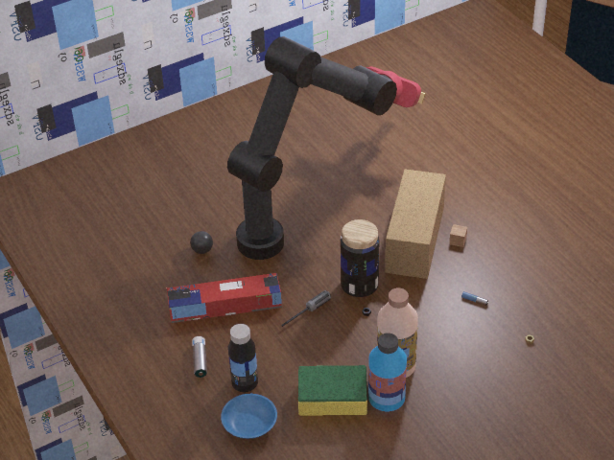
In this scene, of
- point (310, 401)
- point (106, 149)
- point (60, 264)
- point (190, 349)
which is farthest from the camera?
point (106, 149)

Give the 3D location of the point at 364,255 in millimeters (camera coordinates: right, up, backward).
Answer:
(92, -41, -2093)

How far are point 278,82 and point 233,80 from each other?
513 millimetres

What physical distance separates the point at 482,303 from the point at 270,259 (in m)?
0.373

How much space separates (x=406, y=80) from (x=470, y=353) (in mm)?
504

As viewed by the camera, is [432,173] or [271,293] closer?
[271,293]

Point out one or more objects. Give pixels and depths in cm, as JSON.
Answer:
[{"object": "box", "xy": [224, 297], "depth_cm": 212.3}, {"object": "sponge", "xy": [332, 390], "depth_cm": 197.3}]

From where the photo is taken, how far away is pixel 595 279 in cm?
218.3

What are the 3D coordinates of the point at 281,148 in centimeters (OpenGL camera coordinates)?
(-4.8, 15.5, -245.5)

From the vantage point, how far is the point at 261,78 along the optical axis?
2.615m

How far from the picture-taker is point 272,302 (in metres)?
2.143

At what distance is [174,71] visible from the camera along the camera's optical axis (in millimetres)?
2485

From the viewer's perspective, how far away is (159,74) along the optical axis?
8.105 ft

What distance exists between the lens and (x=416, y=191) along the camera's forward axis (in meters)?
2.234

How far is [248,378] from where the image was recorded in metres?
2.006

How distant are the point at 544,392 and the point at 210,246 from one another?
2.040 feet

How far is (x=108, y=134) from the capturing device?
98.16 inches

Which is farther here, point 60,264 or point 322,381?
point 60,264
